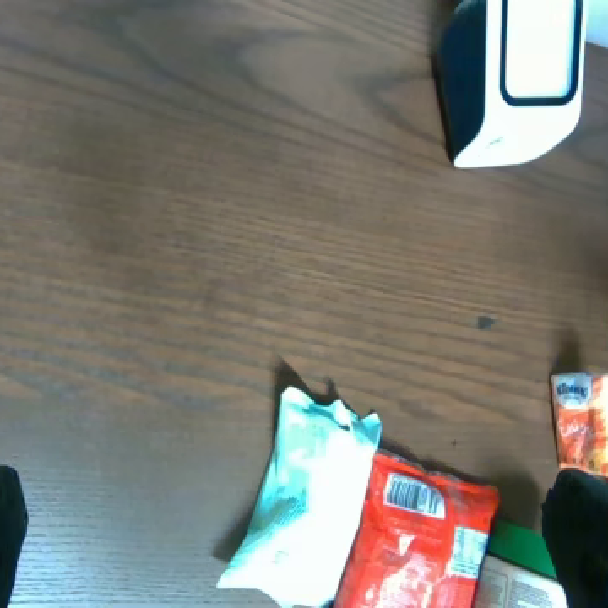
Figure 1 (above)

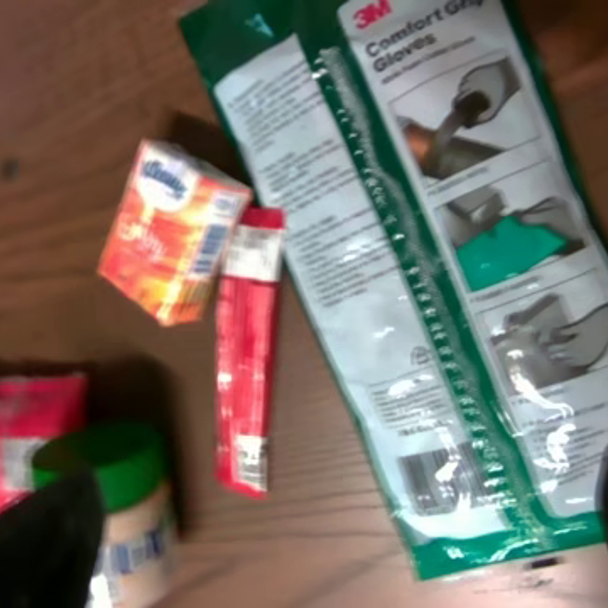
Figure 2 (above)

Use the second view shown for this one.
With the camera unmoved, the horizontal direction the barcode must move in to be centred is left.
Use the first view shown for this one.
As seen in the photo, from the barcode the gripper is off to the left.
